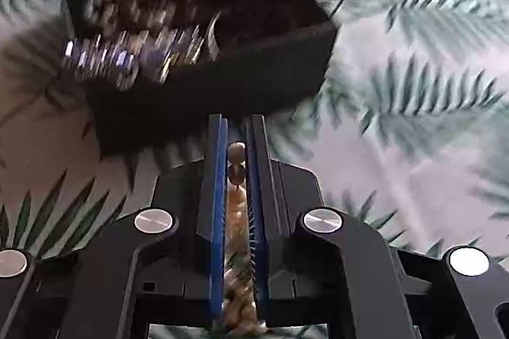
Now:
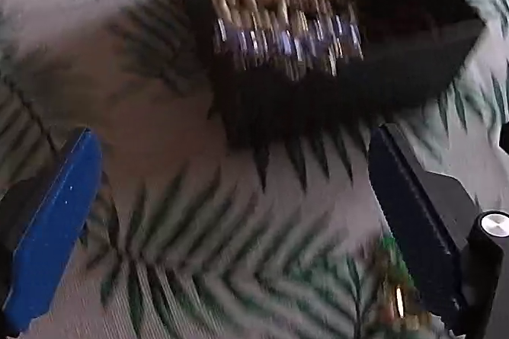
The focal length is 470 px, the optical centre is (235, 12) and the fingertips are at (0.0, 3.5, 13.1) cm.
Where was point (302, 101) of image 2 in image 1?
[164, 109]
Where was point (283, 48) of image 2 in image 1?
[118, 61]
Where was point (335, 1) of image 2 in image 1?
[199, 13]
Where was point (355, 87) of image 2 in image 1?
[201, 93]
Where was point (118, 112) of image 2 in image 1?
[9, 129]
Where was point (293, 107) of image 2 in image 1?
[155, 115]
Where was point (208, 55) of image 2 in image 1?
[67, 73]
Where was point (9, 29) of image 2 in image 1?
out of view
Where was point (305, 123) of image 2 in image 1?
[169, 129]
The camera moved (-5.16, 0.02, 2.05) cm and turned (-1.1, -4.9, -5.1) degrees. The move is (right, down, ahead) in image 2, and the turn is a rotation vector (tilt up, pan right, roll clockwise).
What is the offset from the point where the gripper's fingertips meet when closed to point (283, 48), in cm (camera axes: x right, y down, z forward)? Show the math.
Match in image 1: (118, 61)
Lens distortion: small
With the camera's turn undone = (118, 61) rotated by (1.1, 4.9, 5.1) degrees = (157, 43)
Shift in x = 157 − 283 = -126 px
Pixels from centre = 157 − 235 = -78 px
Depth = (focal length × move right − pixels from centre × move ahead) / shift = (470 × (-5.16) − (-78) × 2.05) / (-126) = (-2425.2 − (-159.9)) / (-126) = -2265.3 / (-126) = 18.0 cm
Right of the camera = (x − centre x) × depth / focal length = (283 − 235) × 18.0 / 470 = 1.8 cm
Down from the camera = (y − centre y) × depth / focal length = (48 − 12) × 18.0 / 470 = 1.4 cm
Offset = (right, down, depth) − fingertips = (1.8, 1.4, 18.0) − (0.0, 3.5, 13.1) = (1.8, -2.1, 4.9) cm
Between the fingers? no
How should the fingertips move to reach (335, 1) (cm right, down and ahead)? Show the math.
Match in image 1: (199, 13)
Lens distortion: small
With the camera's turn undone = (199, 13) rotated by (1.1, 4.9, 5.1) degrees = (240, 3)
Shift in x = 240 − 335 = -95 px
Pixels from centre = 240 − 235 = 5 px
Depth = (focal length × move right − pixels from centre × move ahead) / shift = (470 × (-5.16) − 5 × 2.05) / (-95) = (-2425.2 − 10.25) / (-95) = -2435.45 / (-95) = 25.6 cm
Right of the camera = (x − centre x) × depth / focal length = (335 − 235) × 25.6 / 470 = 5.4 cm
Down from the camera = (y − centre y) × depth / focal length = (1 − 12) × 25.6 / 470 = -0.6 cm
Offset = (right, down, depth) − fingertips = (5.4, -0.6, 25.6) − (0.0, 3.5, 13.1) = (5.4, -4.1, 12.5) cm
Between the fingers? no
